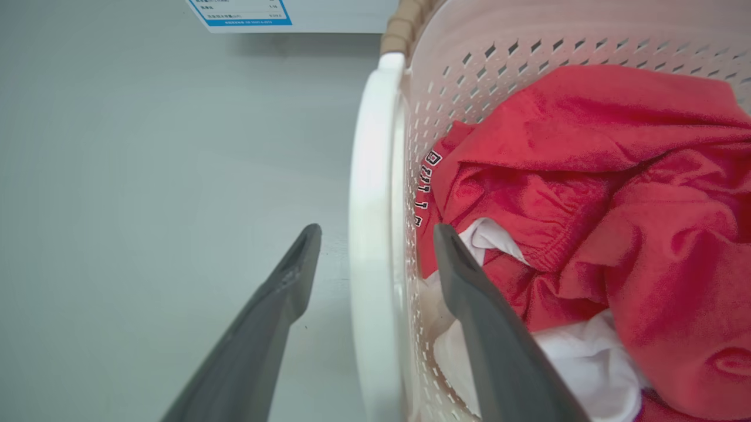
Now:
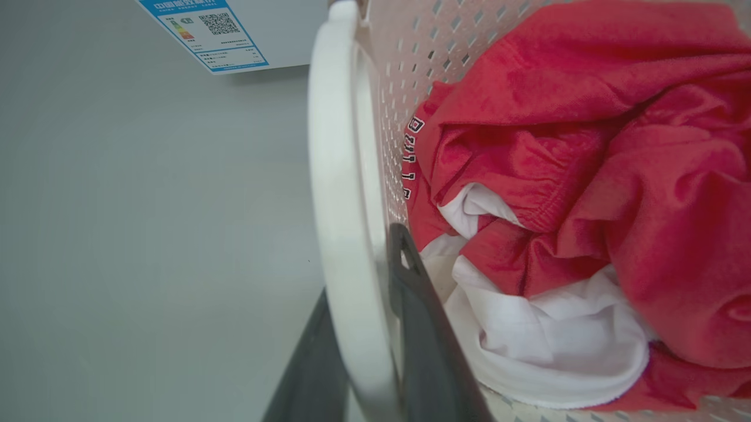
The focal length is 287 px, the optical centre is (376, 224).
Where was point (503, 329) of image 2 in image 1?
hidden
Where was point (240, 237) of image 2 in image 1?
[289, 236]
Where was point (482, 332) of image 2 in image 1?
hidden
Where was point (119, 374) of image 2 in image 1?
[157, 343]
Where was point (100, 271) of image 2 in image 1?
[161, 246]
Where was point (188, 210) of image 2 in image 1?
[248, 205]
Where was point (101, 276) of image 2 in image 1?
[160, 251]
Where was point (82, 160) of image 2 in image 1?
[165, 147]
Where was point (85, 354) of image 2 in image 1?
[131, 318]
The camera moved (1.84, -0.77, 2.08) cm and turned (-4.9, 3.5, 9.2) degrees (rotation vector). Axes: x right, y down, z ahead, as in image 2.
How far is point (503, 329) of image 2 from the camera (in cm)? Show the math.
Match in image 1: hidden, so can't triangulate
Depth ≈ 14.1 cm
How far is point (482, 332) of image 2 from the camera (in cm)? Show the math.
Match in image 1: hidden, so can't triangulate
Depth ≈ 14.4 cm
